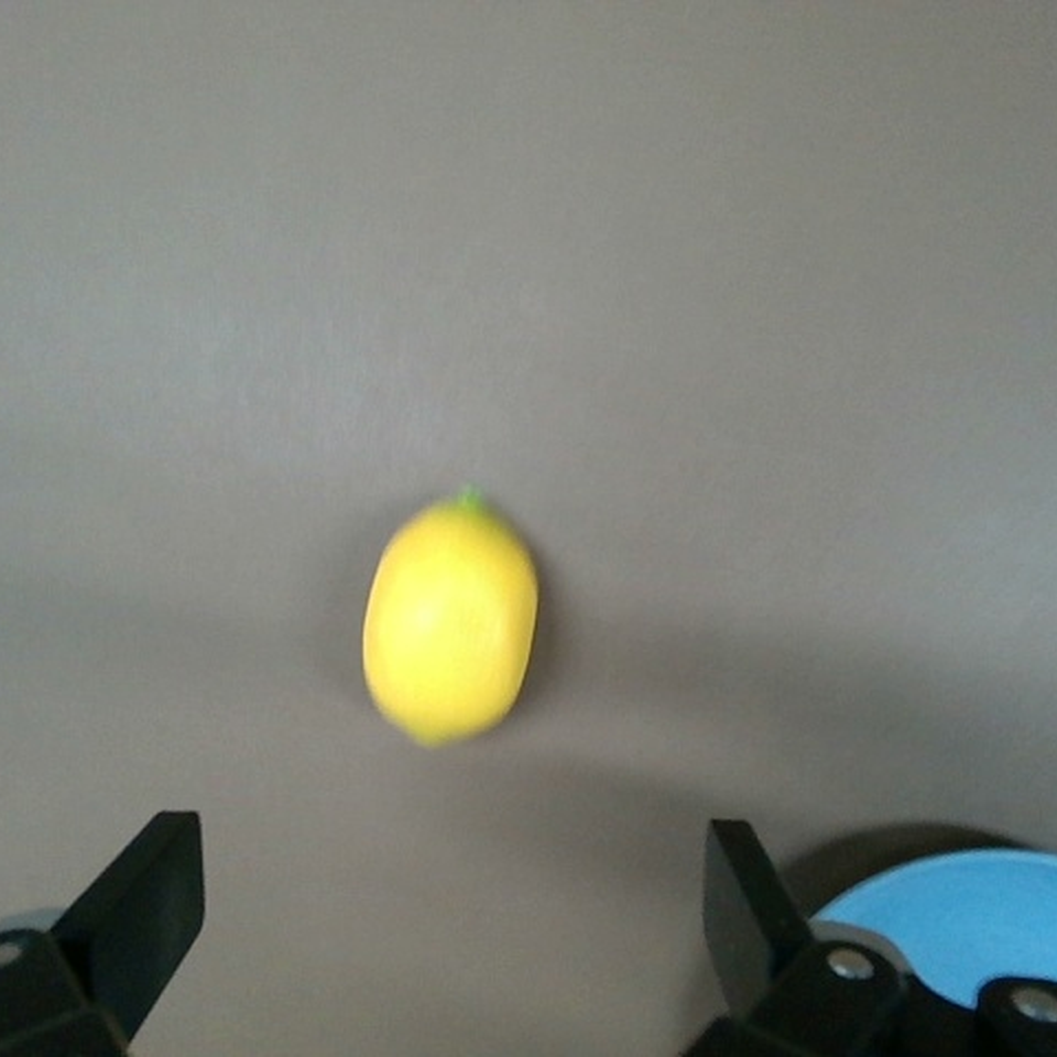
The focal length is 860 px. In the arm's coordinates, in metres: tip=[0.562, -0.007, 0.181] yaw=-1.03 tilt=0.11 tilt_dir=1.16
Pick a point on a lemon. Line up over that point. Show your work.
Lemon: at (450, 615)
Going straight down, the gripper lands at: (506, 710)
Error right in the image ≈ -0.017 m
Error up in the image ≈ 0.036 m
Image right, in the arm's axes = (cos(yaw), sin(yaw)) = (cos(-1.03), sin(-1.03)) = (0.515, -0.857)
Image up, in the arm's axes = (-sin(yaw), cos(yaw)) = (0.857, 0.515)
Move = error right * image right + error up * image up = -0.017 * (0.515, -0.857) + 0.036 * (0.857, 0.515) = (0.022, 0.033) m
New position = tip + move = (0.562, -0.007) + (0.022, 0.033) = (0.584, 0.026) m
Distance to move = sqrt(0.022^2 + 0.033^2) = 0.040 m
Lined up before the move (within 0.02 m)? 0.040 >= 0.02, so no
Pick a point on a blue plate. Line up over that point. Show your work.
Blue plate: at (970, 914)
Going straight down, the gripper lands at: (506, 710)
Error right in the image ≈ 0.180 m
Error up in the image ≈ -0.092 m
Image right, in the arm's axes = (cos(yaw), sin(yaw)) = (cos(-1.03), sin(-1.03)) = (0.515, -0.857)
Image up, in the arm's axes = (-sin(yaw), cos(yaw)) = (0.857, 0.515)
Move = error right * image right + error up * image up = 0.180 * (0.515, -0.857) + (-0.092) * (0.857, 0.515) = (0.014, -0.202) m
New position = tip + move = (0.562, -0.007) + (0.014, -0.202) = (0.576, -0.209) m
Distance to move = sqrt(0.014^2 + (-0.202)^2) = 0.202 m
Lined up before the move (within 0.02 m)? 0.202 >= 0.02, so no
